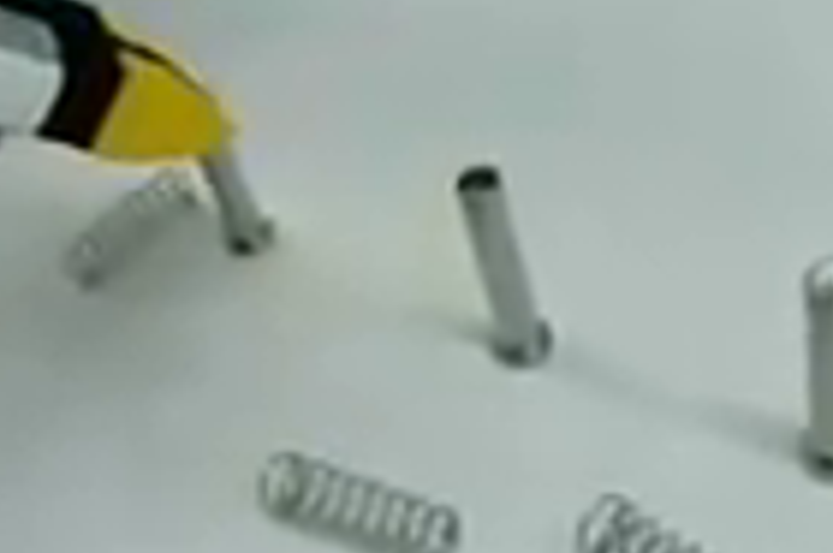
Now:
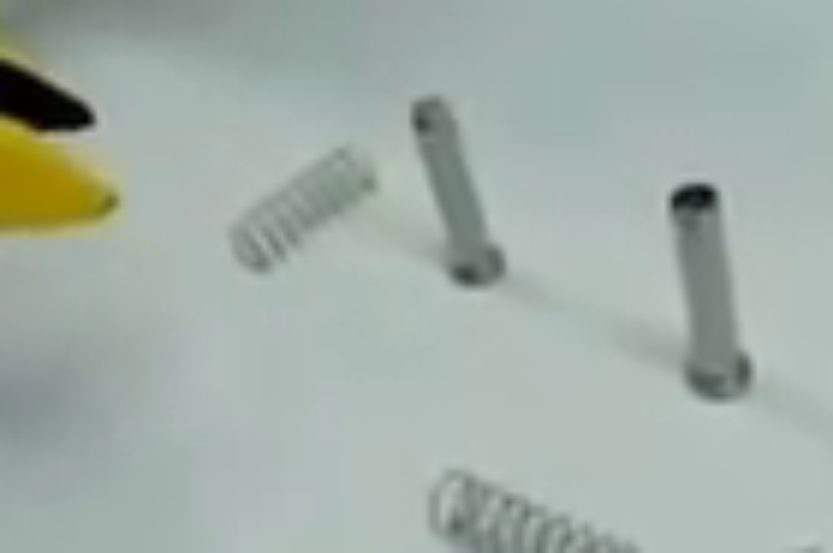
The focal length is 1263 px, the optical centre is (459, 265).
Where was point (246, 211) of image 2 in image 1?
[78, 233]
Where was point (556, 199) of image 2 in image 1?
[366, 197]
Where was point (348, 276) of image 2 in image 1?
[173, 285]
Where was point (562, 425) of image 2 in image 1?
[379, 404]
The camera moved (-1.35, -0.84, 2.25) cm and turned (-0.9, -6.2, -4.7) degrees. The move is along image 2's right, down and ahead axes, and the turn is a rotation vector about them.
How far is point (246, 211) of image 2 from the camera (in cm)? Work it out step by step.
Same point in image 1: (78, 233)
Lens distortion: too large to triangulate
Depth ≈ 42.8 cm
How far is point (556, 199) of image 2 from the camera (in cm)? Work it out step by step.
Same point in image 1: (366, 197)
Lens distortion: small
Corrected for the turn = (366, 197) rotated by (0.9, 6.2, 4.7) degrees = (509, 175)
Parallax in x = 509 - 556 = -47 px
Pixels from centre = 509 - 459 = 50 px
Depth = (focal length · move right - pixels from centre · move ahead) / parallax = (1263 · (-1.35) - 50 · 2.25) / (-47) = (-1705.05 - 112.5) / (-47) = -1817.55 / (-47) = 38.7 cm
